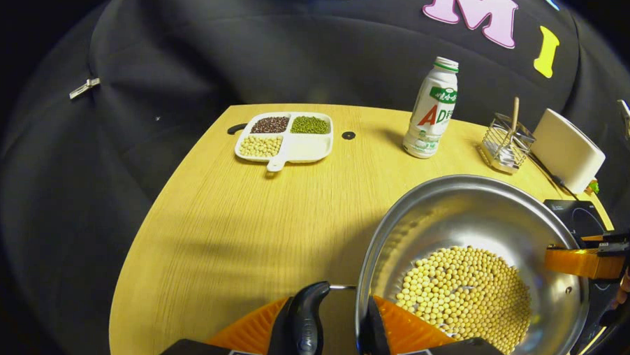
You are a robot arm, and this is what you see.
### How far does the camera sit from pixel 434,143? Measure in inches. No need to be exact. Answer in a sentence.
The depth is 13 inches.

### Would you say pixel 258,203 lies more than 5 inches from where the camera is? Answer yes or no.
yes

### Compute the depth of pixel 386,254 in camera coordinates. Measure in inches. No need to be exact. Answer in a sentence.
I'd say 7 inches.

### What's farther from the viewpoint: pixel 160,272 or pixel 179,107? Answer in a sentence.
Pixel 179,107 is the more distant one.

### How far apart, point to point, are pixel 395,243 and pixel 179,107? Measure in inches. No need to be exact. Tell me briefly.
About 25 inches apart.

### How far is pixel 471,204 from where the picture was taken? Measure in inches. No need to be exact. Answer in a sentence.
It's roughly 8 inches from the lens.

